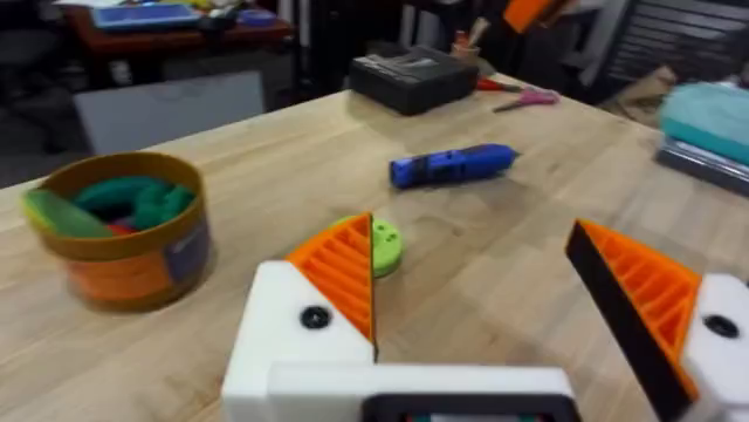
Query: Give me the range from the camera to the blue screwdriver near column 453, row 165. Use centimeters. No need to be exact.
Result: 60 cm
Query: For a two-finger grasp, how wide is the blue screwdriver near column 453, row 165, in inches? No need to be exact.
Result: 2 in
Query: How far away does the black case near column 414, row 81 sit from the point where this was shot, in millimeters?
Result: 780 mm
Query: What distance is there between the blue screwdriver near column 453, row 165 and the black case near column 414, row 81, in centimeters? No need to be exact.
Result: 26 cm
